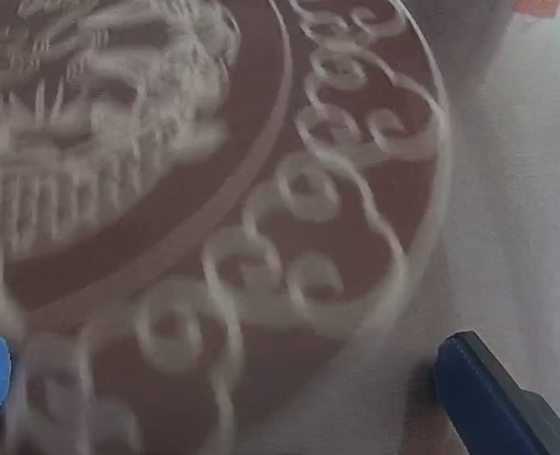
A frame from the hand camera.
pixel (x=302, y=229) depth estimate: 13cm
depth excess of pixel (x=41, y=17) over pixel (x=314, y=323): 5cm
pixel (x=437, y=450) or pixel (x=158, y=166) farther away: pixel (x=158, y=166)
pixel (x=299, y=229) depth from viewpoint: 13cm
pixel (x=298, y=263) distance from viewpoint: 13cm
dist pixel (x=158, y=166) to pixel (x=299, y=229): 4cm
